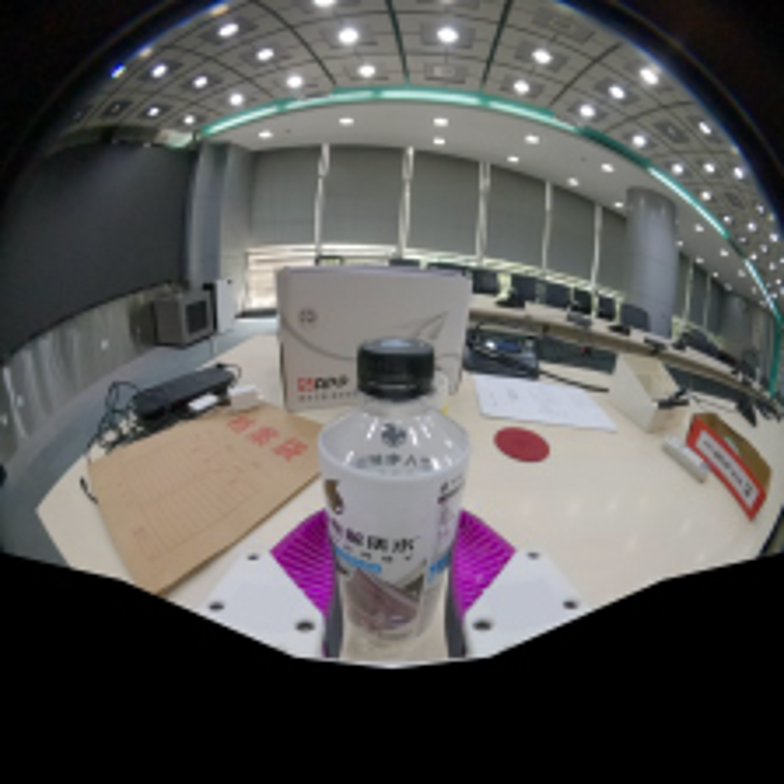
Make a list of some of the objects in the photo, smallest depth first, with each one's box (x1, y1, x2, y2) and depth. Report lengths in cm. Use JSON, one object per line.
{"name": "black electronic device", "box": [133, 368, 234, 424], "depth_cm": 38.2}
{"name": "white cardboard box", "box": [276, 266, 472, 410], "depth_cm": 42.4}
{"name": "red round disc", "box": [494, 427, 550, 462], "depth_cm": 42.6}
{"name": "open white box", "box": [609, 354, 686, 430], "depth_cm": 50.5}
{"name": "white paper sheet", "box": [472, 374, 616, 430], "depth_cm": 58.1}
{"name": "black electronic device", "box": [462, 332, 539, 378], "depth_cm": 71.7}
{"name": "black office chair", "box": [620, 301, 651, 332], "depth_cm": 274.5}
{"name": "black office chair", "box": [472, 270, 500, 298], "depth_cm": 475.4}
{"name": "black office chair", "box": [546, 284, 570, 308], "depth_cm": 489.8}
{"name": "black office chair", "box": [570, 287, 592, 315], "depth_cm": 492.9}
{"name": "black office chair", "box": [595, 294, 616, 322], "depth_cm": 500.2}

